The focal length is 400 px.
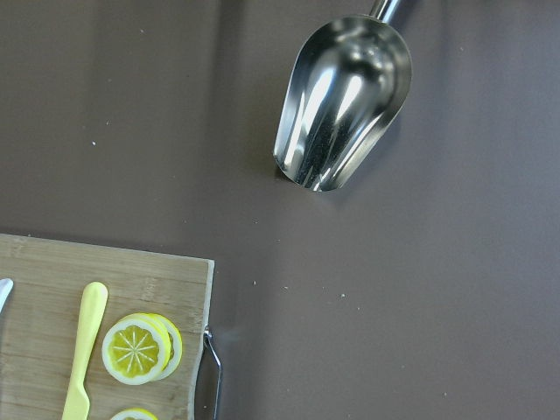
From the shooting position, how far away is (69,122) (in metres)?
0.395

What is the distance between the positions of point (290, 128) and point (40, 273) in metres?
0.266

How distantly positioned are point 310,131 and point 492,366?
0.838 ft

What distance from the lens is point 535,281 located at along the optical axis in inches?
13.67

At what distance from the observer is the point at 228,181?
0.377 m

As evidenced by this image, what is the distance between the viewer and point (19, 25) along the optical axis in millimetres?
404

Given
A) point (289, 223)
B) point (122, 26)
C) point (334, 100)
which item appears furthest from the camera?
point (122, 26)

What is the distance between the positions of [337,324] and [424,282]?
8.6 cm

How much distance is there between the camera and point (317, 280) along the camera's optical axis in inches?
14.37

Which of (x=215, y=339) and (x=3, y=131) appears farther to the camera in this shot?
(x=3, y=131)

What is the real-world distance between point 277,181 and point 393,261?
0.126 m

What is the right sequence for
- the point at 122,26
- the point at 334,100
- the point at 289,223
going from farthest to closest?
1. the point at 122,26
2. the point at 289,223
3. the point at 334,100

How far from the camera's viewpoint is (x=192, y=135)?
382mm

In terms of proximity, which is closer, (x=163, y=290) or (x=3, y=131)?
(x=163, y=290)

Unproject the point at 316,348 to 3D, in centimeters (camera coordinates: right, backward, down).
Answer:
(3.1, -36.2, 12.5)

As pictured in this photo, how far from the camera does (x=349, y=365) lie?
0.359 metres

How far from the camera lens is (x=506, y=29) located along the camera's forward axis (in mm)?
359

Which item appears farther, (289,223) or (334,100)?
(289,223)

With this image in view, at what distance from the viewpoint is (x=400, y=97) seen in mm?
331

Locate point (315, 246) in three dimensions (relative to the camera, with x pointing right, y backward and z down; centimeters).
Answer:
(3.1, -36.7, 3.4)

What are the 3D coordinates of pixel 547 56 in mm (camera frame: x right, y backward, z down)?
(234, -354, -134)

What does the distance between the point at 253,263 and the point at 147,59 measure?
22.1 centimetres

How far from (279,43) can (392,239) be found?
20.9cm
